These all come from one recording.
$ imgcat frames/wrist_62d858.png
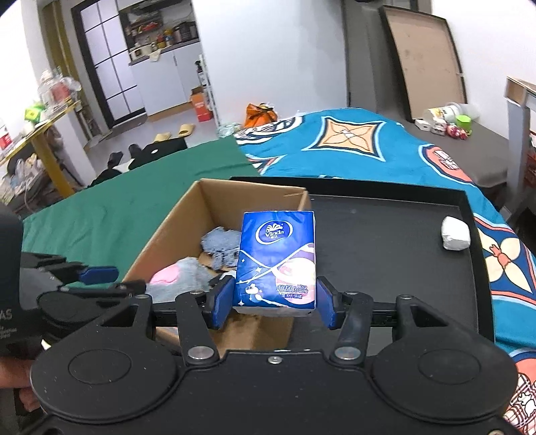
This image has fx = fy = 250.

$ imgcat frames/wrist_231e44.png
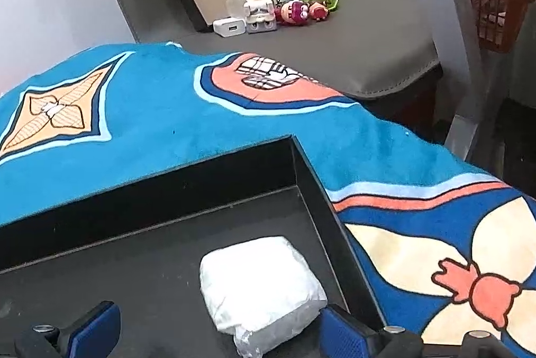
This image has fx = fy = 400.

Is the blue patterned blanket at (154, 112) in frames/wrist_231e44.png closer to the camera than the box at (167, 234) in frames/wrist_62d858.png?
no
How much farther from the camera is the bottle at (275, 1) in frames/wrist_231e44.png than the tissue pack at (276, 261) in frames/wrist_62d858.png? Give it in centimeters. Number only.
38.3
